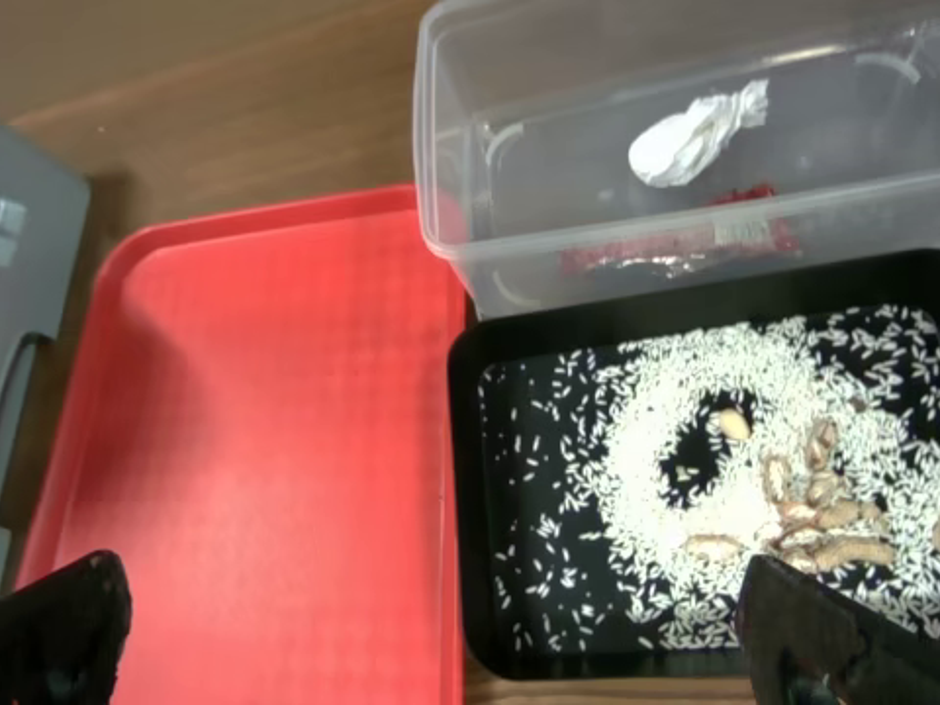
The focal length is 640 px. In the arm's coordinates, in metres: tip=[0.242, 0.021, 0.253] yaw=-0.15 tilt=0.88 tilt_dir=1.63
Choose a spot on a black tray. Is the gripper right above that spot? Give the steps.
Black tray: at (929, 281)
Spot straight below the gripper: (560, 624)
Gap right in the image ≈ 0.202 m
Gap up in the image ≈ 0.161 m
Image right, in the arm's axes = (cos(yaw), sin(yaw)) = (cos(-0.15), sin(-0.15)) = (0.989, -0.149)
Image up, in the arm's axes = (-sin(yaw), cos(yaw)) = (0.149, 0.989)
Move = gap right × image right + gap up × image up = 0.202 × (0.989, -0.149) + 0.161 × (0.149, 0.989) = (0.224, 0.129) m
Goal = tip + move = (0.242, 0.021) + (0.224, 0.129) = (0.466, 0.150) m
Length of the move = √(0.224² + 0.129²) = 0.258 m
Lined up (within 0.02 m)? 0.258 ≥ 0.02, so no
